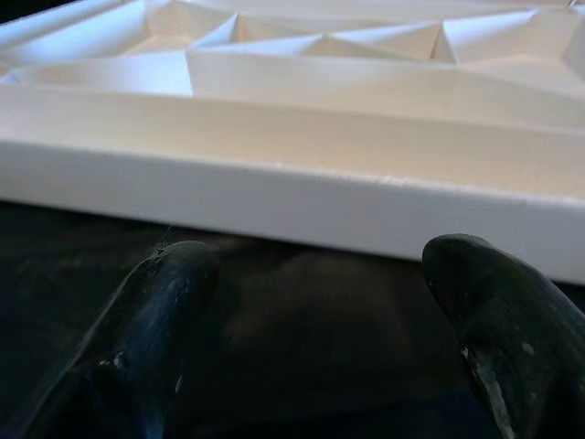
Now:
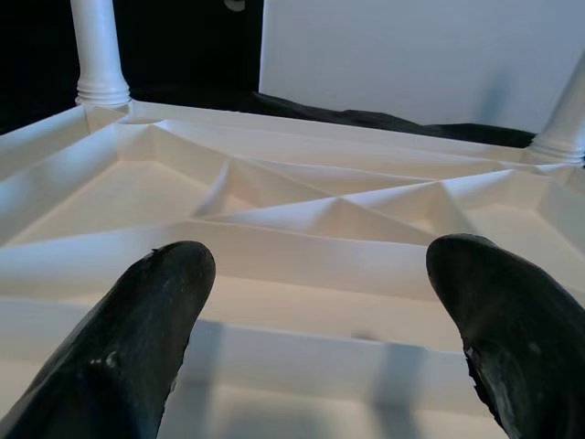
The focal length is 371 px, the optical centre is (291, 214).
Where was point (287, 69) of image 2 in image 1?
out of view
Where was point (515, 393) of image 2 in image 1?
on the gripper
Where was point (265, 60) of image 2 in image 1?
out of view
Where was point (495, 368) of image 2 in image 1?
on the gripper
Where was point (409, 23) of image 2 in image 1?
out of view
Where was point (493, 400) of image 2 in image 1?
on the gripper
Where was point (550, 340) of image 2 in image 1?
on the gripper
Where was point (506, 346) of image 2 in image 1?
on the gripper
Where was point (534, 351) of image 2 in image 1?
on the gripper
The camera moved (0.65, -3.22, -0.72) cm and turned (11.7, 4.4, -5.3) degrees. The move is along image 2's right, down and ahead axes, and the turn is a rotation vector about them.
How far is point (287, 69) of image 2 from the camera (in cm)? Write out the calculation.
Same point in image 1: out of view, so can't triangulate
Estimated depth: about 63.7 cm
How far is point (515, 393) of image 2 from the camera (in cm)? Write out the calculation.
Same point in image 1: it moves with the camera, so can't triangulate
Estimated depth: about 6.8 cm
